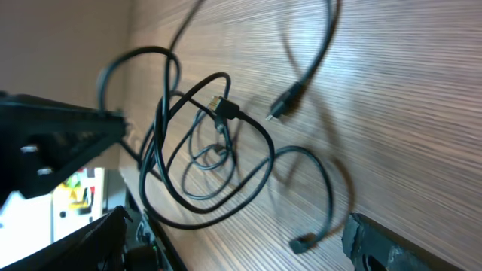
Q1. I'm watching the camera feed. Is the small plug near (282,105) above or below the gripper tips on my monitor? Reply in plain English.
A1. The small plug near (282,105) appears above the gripper tips in the frame.

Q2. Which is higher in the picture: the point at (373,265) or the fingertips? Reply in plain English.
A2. The fingertips are higher in the picture.

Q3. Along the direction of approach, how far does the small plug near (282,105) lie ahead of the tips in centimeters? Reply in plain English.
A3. Only counting the approach direction, the small plug near (282,105) is forward of the fingertip plane by 18.4 cm.

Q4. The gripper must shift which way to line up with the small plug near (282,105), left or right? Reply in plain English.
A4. Relative to my fingers, the small plug near (282,105) is on my right.

